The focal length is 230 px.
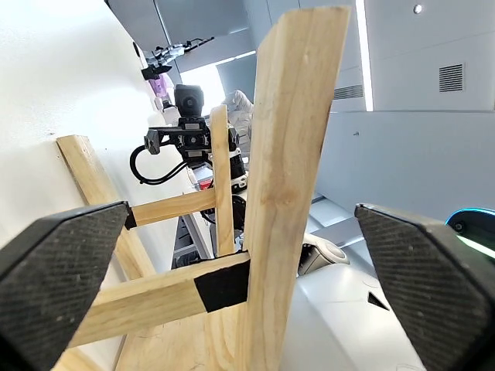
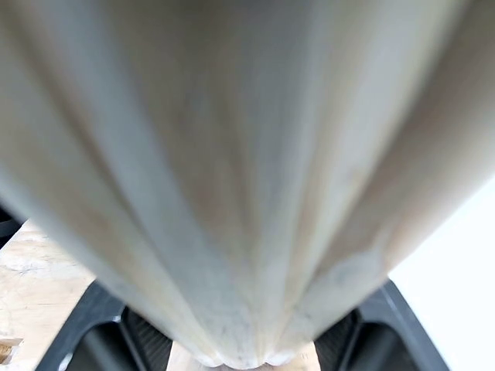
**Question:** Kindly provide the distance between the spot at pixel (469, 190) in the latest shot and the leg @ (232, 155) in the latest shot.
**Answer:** 81 mm or so.

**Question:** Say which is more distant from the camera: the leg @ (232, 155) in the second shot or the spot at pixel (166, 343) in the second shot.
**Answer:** The spot at pixel (166, 343) in the second shot, by depth.

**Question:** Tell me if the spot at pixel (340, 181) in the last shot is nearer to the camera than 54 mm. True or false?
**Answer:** true

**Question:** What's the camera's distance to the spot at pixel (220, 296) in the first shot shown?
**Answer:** 102 mm.

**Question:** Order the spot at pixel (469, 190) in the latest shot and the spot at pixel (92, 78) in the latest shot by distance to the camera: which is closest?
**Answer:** The spot at pixel (92, 78) in the latest shot is the nearer one.

